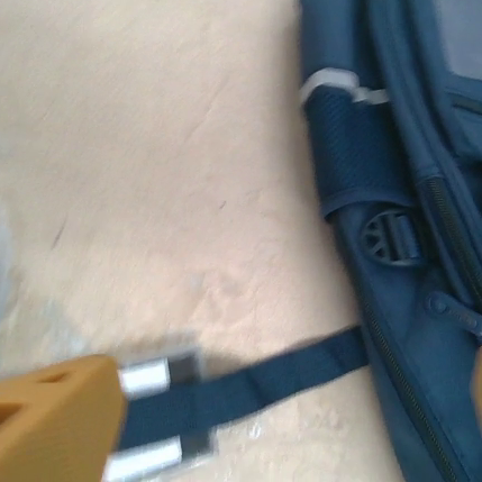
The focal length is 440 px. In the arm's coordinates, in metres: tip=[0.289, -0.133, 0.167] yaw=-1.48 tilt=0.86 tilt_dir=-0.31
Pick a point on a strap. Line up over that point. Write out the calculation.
Strap: at (184, 409)
Where the gripper would land: (174, 358)
Gap right in the picture ≈ 0.006 m
Gap up in the picture ≈ -0.024 m
Picture right, in the arm's axes = (cos(yaw), sin(yaw)) = (cos(-1.48), sin(-1.48)) = (0.091, -0.996)
Picture up, in the arm's axes = (-sin(yaw), cos(yaw)) = (0.996, 0.091)
Move = gap right · picture right + gap up · picture up = 0.006 · (0.091, -0.996) + (-0.024) · (0.996, 0.091) = (-0.023, -0.008) m
Goal = tip + move = (0.289, -0.133) + (-0.023, -0.008) = (0.266, -0.141) m
Distance to move = √((-0.023)² + (-0.008)²) = 0.024 m
Lined up before moving (within 0.02 m)? 0.024 ≥ 0.02, so no
